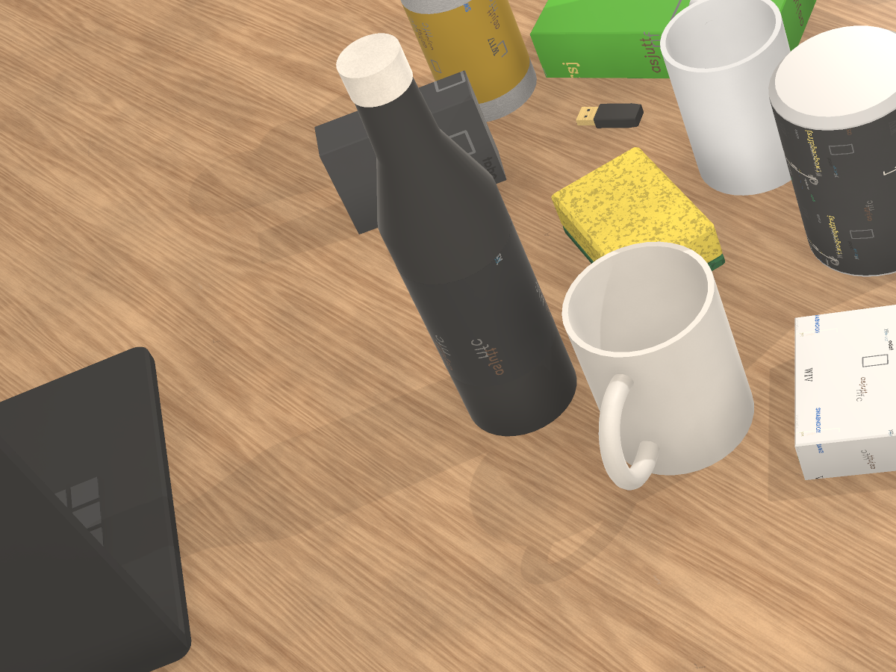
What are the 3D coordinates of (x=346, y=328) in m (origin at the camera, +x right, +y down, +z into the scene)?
(-0.057, -0.004, 1.048)

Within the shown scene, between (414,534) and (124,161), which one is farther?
(124,161)

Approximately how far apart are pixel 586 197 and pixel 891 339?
0.675ft

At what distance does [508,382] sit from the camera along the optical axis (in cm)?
92.0

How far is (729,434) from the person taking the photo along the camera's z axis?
88.9 centimetres

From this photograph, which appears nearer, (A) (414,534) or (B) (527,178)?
(A) (414,534)

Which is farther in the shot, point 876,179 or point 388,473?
point 388,473

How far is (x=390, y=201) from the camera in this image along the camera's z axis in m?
0.852

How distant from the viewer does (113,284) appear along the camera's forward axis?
3.761 feet

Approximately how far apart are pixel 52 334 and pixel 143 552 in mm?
220

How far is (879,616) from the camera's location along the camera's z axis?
80.7 centimetres

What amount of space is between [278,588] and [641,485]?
0.642 ft

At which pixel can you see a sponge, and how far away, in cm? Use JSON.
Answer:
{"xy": [633, 210], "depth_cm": 99.0}

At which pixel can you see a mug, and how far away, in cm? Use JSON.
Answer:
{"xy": [729, 92], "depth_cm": 96.2}

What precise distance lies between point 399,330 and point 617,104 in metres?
0.194

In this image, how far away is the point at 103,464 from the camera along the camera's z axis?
1019 mm

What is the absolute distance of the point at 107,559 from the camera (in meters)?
0.842

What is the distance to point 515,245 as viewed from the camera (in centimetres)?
88.6

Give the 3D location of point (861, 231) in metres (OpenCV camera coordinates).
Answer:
(0.205, -0.052, 0.915)
